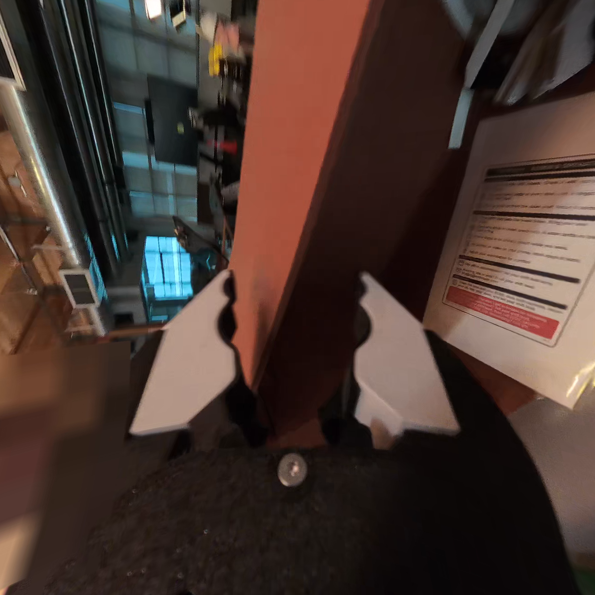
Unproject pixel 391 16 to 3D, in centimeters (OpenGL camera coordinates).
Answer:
(7.6, 22.8, -20.2)

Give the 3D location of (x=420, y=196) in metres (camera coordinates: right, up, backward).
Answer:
(0.148, 0.122, -0.301)

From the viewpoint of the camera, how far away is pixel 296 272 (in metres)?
0.112

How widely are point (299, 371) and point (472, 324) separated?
0.239 meters

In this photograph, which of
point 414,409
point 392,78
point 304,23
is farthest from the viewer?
point 392,78

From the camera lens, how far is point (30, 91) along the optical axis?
2330mm

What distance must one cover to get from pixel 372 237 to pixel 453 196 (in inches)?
5.30

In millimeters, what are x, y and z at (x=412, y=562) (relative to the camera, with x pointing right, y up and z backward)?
(18, -41, -39)

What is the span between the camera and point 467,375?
73 millimetres

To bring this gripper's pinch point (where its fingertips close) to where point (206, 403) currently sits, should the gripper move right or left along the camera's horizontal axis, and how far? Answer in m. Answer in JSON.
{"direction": "left", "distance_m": 0.023}

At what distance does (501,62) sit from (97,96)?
694.5 centimetres

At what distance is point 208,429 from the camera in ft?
0.219

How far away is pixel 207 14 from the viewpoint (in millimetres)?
2642

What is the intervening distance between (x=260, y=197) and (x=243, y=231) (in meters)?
0.044

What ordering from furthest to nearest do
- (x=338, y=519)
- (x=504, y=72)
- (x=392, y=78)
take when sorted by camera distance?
(x=504, y=72)
(x=392, y=78)
(x=338, y=519)

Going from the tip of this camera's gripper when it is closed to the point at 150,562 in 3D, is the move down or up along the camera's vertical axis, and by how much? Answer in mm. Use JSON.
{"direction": "down", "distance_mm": 57}

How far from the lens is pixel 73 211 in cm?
315.7

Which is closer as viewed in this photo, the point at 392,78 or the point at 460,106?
the point at 392,78

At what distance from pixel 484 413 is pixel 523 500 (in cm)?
1.8

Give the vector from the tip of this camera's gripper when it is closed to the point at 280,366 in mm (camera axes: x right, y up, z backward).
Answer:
(-16, -83, -94)

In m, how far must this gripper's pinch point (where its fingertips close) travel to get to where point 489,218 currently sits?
0.290

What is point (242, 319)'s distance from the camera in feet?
0.587

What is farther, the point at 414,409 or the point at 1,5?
the point at 1,5

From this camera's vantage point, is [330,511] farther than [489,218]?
No

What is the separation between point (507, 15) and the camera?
0.670 feet

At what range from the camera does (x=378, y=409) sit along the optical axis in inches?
2.61

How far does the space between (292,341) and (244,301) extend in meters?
0.094
